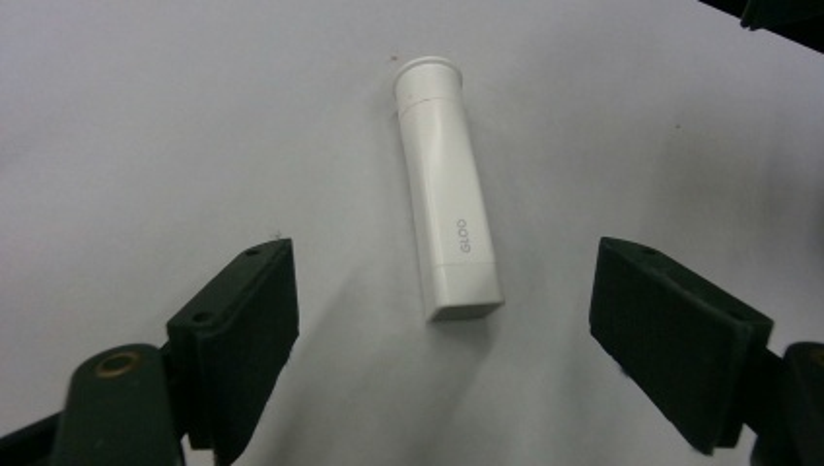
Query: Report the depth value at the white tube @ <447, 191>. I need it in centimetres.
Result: 12.9 cm
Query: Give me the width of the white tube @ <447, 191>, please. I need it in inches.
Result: 0.8 in
